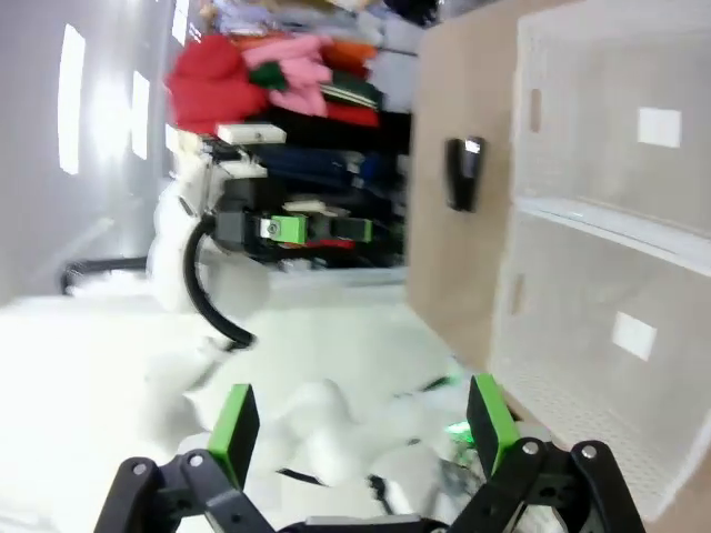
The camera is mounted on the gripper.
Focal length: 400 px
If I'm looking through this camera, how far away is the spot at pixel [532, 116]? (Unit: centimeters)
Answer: 38.8 cm
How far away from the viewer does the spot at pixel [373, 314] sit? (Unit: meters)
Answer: 1.978 m
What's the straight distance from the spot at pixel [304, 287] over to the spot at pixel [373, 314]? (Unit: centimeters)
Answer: 38.9 cm
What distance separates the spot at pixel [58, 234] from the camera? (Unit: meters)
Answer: 2.135 m
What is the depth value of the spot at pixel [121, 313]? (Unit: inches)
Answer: 60.7 in
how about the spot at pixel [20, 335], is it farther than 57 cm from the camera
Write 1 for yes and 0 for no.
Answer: 1
